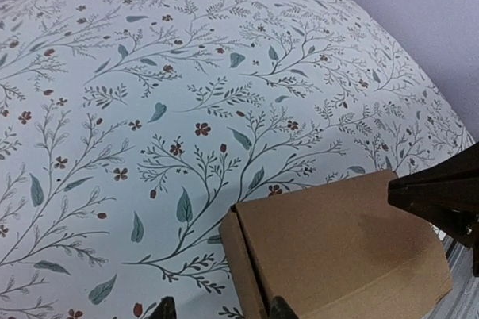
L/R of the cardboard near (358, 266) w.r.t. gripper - Right
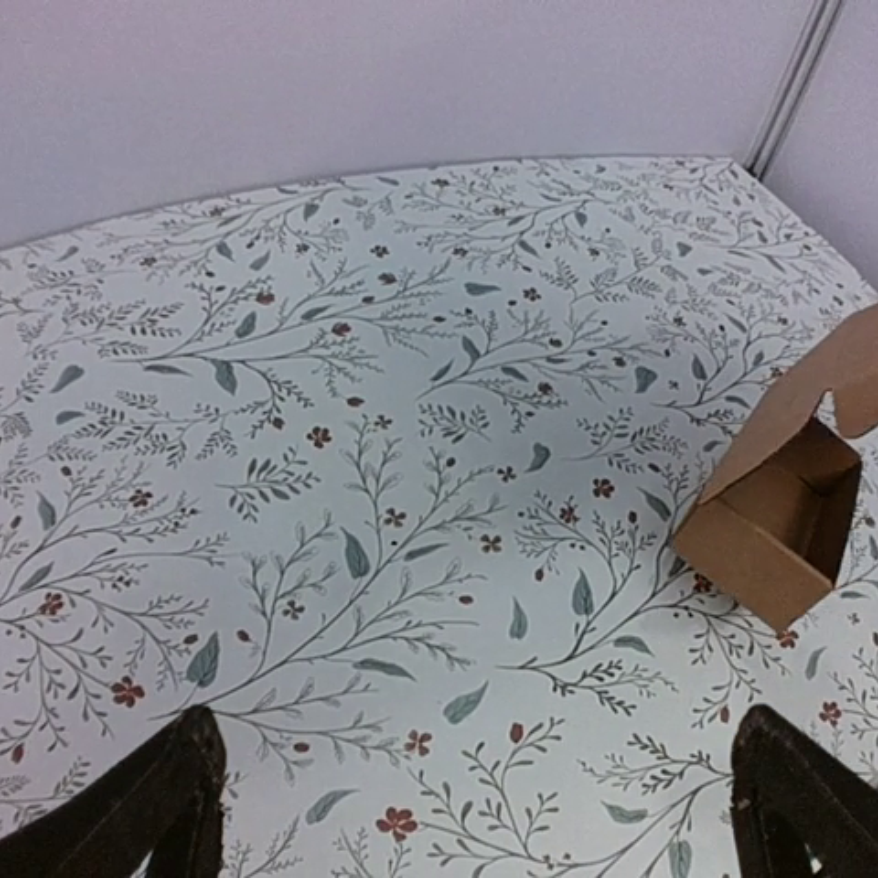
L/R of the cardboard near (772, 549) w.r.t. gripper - Right
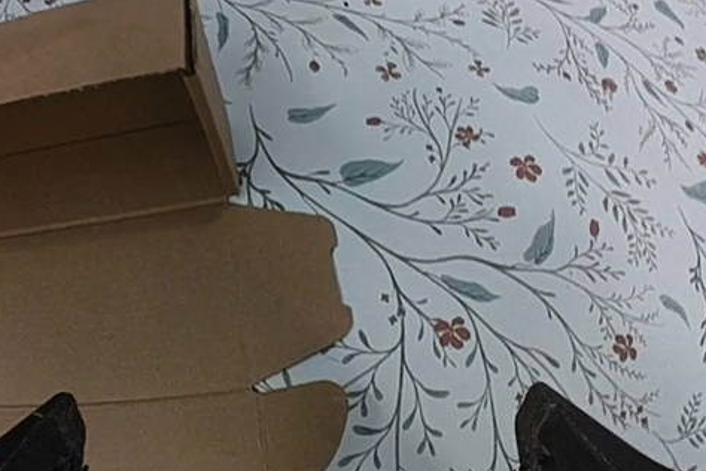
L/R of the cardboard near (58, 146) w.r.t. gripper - Left
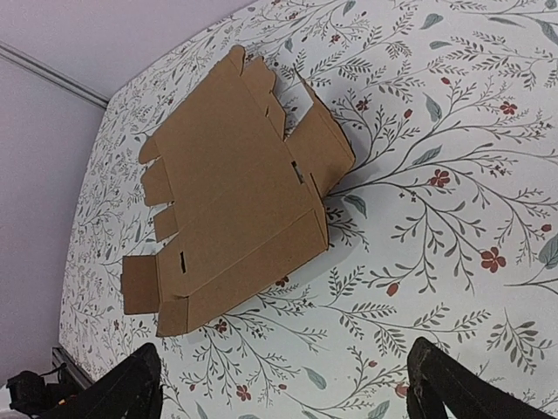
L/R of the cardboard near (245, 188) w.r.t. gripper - Left
